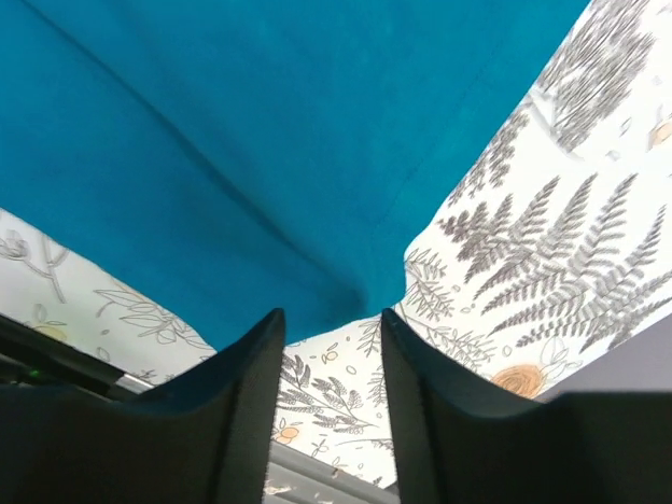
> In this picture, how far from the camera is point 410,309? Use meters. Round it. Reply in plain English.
The range from the camera to point 410,309 is 0.21 m.
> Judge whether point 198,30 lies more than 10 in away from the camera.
Nope.
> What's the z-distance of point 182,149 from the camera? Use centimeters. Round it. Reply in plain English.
From where the picture was taken, point 182,149 is about 15 cm away.
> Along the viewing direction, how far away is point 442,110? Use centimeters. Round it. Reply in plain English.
Along the camera's viewing axis, point 442,110 is 16 cm out.
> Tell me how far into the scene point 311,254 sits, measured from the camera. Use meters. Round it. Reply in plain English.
The z-distance from the camera to point 311,254 is 0.17 m.
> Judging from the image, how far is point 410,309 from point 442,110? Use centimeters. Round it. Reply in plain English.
The 3D distance between point 410,309 and point 442,110 comes to 10 cm.
